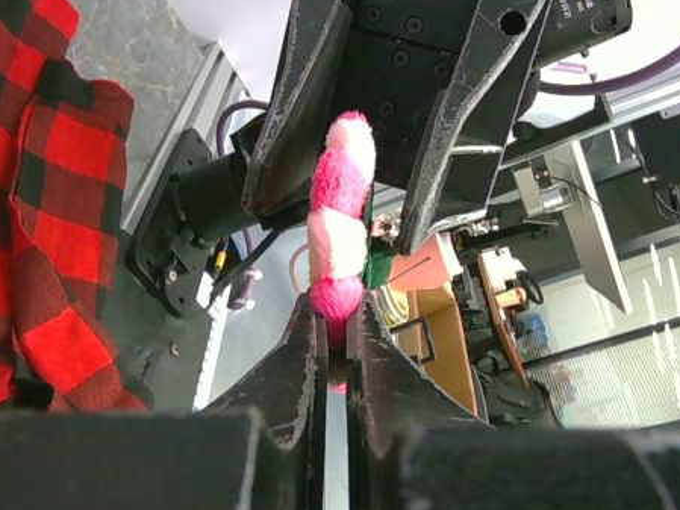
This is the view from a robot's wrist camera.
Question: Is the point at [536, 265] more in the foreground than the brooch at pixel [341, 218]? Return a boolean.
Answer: false

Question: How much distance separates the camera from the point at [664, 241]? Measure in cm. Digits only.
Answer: 428.9

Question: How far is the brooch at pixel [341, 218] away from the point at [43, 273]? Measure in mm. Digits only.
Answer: 241

